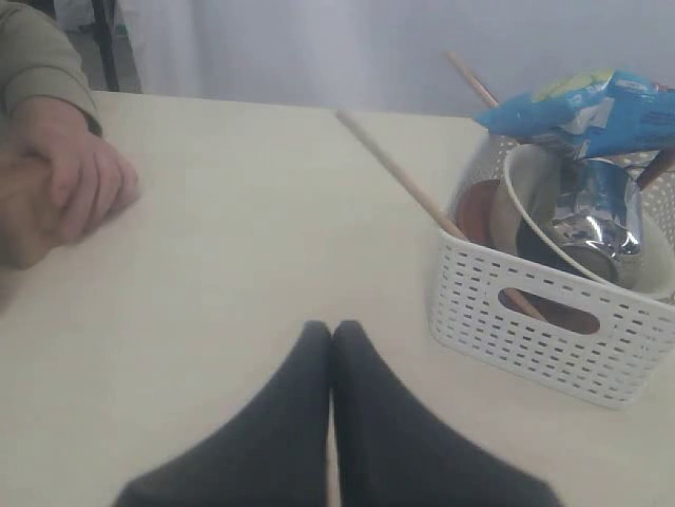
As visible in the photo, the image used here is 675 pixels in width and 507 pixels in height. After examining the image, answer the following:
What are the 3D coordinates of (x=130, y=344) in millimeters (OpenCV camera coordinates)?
(-137, 76, 349)

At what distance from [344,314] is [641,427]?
0.202 meters

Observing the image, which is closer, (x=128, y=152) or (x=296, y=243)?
(x=296, y=243)

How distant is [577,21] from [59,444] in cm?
92.9

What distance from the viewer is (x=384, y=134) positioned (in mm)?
635

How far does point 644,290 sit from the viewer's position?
29.2 centimetres

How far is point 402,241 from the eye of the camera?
463 mm

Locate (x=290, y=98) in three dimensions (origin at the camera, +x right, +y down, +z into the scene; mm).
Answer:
(-84, -241, 954)

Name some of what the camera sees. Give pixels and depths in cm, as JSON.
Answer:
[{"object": "blue snack packet", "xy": [585, 106], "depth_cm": 29.5}, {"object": "cream bowl", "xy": [524, 185], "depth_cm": 35.5}, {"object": "white perforated basket", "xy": [548, 318], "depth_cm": 30.7}, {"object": "shiny steel cup", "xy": [596, 211], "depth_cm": 30.7}, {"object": "chopstick", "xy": [396, 174], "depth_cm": 54.5}]

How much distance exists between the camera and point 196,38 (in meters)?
0.890

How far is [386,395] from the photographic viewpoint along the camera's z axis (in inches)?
3.25

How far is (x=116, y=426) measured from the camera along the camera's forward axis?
30.1 centimetres

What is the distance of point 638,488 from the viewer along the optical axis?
0.961 feet

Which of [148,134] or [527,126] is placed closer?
[527,126]

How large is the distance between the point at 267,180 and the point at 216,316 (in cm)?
19.4

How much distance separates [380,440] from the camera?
0.068 m

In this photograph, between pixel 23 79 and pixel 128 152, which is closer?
pixel 23 79

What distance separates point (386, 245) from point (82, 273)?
24.6 centimetres
